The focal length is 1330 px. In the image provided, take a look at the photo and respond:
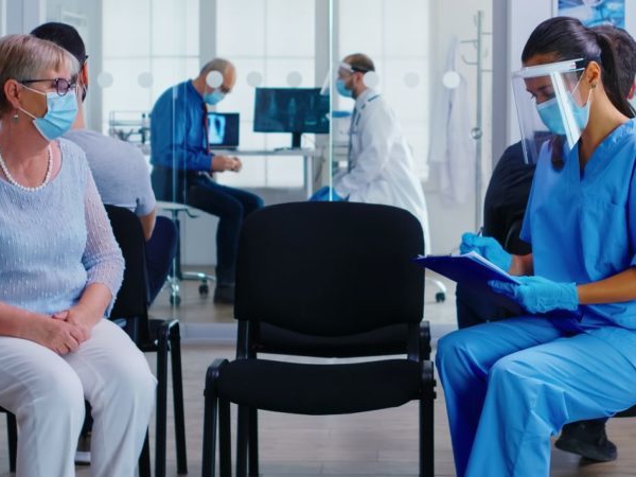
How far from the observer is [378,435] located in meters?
4.14

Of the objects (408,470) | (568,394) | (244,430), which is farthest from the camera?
(408,470)

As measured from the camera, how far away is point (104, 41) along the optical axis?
233 inches

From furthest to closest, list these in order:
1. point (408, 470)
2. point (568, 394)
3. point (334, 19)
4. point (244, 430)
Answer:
point (334, 19) → point (408, 470) → point (244, 430) → point (568, 394)

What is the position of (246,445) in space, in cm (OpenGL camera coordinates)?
(-16, -48, -308)

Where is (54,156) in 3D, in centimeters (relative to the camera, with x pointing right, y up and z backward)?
(-60, 19, -304)

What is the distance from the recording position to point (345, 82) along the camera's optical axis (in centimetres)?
587

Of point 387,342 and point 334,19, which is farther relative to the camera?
point 334,19

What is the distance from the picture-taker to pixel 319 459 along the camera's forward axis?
3.83 m

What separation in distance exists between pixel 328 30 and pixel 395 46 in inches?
12.1

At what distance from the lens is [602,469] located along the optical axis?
3.72 meters

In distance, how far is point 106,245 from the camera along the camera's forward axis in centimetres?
313

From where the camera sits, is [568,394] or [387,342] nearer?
[568,394]

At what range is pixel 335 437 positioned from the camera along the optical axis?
410 cm

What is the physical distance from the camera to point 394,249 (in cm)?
327

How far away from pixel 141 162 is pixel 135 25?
2.30 m

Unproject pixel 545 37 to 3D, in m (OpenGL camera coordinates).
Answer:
(0.47, 0.42, -2.76)

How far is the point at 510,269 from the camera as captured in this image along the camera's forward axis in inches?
120

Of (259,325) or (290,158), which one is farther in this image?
(290,158)

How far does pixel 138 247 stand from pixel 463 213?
2.75 m

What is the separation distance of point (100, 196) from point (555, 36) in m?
1.27

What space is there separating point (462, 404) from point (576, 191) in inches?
20.4

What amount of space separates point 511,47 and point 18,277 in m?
3.27
